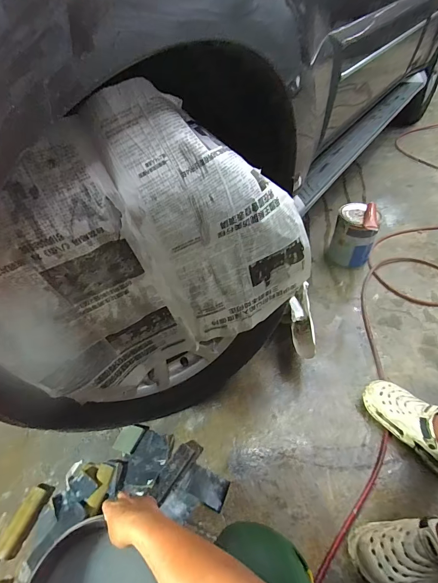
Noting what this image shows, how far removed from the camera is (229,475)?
85.7cm

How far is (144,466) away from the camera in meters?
0.861

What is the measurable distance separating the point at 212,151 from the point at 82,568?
2.542ft

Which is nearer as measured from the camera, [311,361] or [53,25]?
[53,25]

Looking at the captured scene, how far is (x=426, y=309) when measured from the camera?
1.210 m

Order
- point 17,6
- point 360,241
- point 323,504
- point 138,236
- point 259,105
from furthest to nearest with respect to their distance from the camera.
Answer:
point 360,241 > point 323,504 > point 259,105 > point 138,236 > point 17,6

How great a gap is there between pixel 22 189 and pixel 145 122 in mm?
190

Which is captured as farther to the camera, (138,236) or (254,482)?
(254,482)

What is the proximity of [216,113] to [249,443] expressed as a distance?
0.851 meters

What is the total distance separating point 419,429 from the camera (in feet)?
2.762

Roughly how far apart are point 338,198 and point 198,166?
159.1cm

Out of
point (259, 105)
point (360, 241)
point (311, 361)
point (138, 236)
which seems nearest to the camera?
point (138, 236)

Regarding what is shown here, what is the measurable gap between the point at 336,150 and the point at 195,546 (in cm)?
138.8

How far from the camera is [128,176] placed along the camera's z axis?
0.462m

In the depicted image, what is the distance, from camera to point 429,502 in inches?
31.34

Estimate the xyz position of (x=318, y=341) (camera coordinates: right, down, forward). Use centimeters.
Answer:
(34.0, 17.2, 111.9)

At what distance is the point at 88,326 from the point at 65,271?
14.6 cm

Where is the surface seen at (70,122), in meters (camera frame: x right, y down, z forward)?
(-0.202, -0.230, 0.447)

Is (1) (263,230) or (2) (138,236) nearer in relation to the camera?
(2) (138,236)

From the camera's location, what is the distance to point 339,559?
0.729 metres

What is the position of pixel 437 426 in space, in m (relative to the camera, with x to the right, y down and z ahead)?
(0.556, 0.344, 0.835)

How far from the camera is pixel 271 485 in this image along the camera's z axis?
82.9 centimetres

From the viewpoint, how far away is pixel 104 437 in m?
0.924
